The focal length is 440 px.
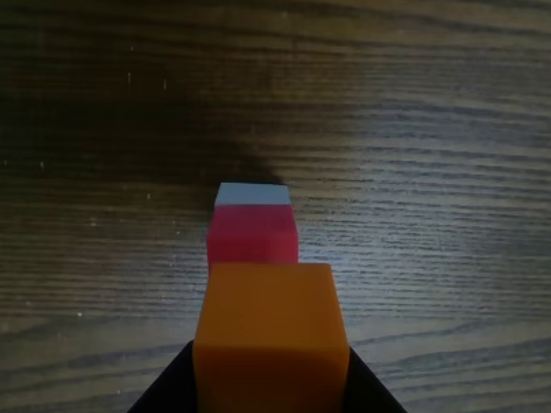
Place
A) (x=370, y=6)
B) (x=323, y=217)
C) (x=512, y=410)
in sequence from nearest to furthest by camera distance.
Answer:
(x=370, y=6) → (x=323, y=217) → (x=512, y=410)

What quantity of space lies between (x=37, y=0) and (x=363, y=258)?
15.4 cm

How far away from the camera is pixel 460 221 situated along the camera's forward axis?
0.180 meters

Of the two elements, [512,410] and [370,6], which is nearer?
[370,6]

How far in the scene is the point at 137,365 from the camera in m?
0.191

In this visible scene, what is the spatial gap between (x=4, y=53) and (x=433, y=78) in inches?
6.13

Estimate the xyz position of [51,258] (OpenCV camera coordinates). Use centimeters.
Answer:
(-9.1, 2.1, 17.6)

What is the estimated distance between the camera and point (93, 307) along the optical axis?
18.3cm

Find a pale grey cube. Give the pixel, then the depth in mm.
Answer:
(254, 194), 159 mm

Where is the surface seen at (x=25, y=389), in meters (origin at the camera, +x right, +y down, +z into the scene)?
(-0.111, 0.081, 0.192)

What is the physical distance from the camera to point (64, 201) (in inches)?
6.69

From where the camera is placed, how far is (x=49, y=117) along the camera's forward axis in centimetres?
16.1

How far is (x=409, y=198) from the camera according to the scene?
0.579ft

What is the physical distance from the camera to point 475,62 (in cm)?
16.3

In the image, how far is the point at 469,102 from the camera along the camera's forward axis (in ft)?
0.549

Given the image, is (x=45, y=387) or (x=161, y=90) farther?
(x=45, y=387)

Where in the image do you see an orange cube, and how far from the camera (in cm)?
(269,348), 7.6 cm

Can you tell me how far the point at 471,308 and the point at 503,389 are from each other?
0.046 m

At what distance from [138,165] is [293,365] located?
0.115 m

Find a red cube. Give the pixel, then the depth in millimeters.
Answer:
[254, 239], 123 millimeters
